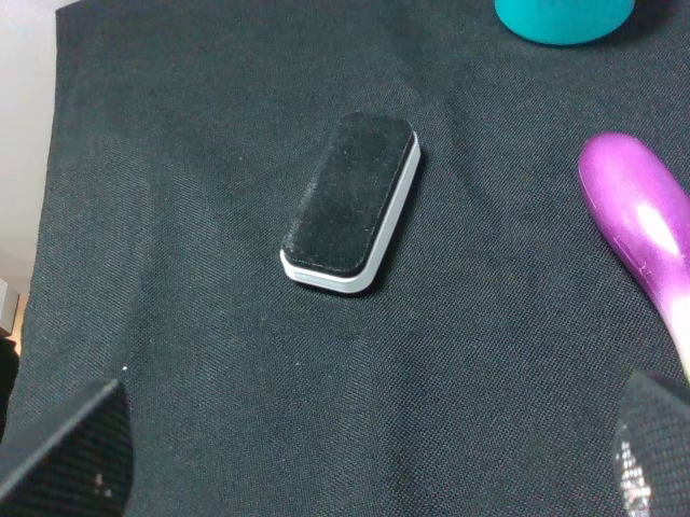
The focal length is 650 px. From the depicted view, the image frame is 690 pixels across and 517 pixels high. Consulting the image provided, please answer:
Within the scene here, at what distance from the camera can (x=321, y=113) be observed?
49.9 cm

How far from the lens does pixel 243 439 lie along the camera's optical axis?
0.375 meters

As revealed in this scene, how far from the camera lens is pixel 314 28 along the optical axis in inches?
21.77

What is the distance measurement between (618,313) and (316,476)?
7.63 inches

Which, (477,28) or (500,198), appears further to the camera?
(477,28)

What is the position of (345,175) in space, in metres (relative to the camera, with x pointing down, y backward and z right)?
(-0.053, -0.431, 0.001)

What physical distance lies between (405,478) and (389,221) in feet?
0.517

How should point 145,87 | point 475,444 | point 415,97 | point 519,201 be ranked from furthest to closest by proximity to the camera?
1. point 145,87
2. point 415,97
3. point 519,201
4. point 475,444

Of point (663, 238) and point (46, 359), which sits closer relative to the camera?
point (663, 238)

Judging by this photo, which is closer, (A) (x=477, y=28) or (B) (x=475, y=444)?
(B) (x=475, y=444)

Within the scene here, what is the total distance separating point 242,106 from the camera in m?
0.517

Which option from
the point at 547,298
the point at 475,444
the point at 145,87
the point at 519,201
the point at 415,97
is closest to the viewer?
the point at 475,444

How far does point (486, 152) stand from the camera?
455mm

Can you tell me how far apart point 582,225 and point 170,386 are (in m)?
0.273

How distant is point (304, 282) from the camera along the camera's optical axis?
1.354 ft

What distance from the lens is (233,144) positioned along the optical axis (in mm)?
497

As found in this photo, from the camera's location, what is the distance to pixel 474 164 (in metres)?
0.452

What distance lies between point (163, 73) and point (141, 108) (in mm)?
40

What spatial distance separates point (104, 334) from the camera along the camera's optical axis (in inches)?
16.73

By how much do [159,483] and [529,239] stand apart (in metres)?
0.263

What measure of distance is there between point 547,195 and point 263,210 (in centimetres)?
19.1

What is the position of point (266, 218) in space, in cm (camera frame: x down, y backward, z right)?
(-2.6, -45.5, -5.4)

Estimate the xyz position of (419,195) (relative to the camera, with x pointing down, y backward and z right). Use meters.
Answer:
(-0.041, -0.446, 0.051)
